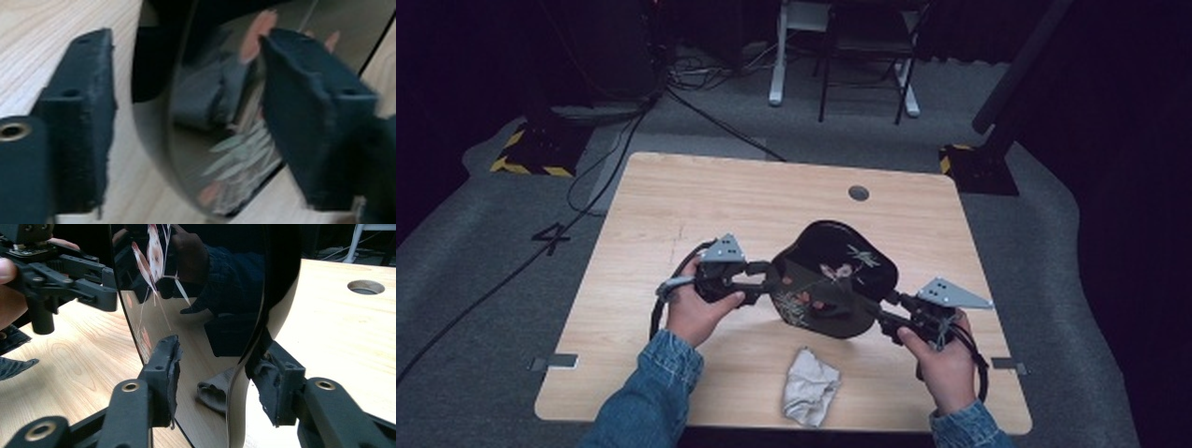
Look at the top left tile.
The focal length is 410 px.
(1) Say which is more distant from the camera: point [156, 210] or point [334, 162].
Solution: Point [156, 210].
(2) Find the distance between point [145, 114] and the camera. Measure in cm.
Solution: About 10.3 centimetres.
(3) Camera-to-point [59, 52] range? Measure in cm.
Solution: About 24.0 centimetres.
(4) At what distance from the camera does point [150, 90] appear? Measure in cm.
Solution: About 9.9 centimetres.
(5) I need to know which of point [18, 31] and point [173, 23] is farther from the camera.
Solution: Point [18, 31].
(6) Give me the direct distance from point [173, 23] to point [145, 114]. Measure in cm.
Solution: About 2.5 centimetres.
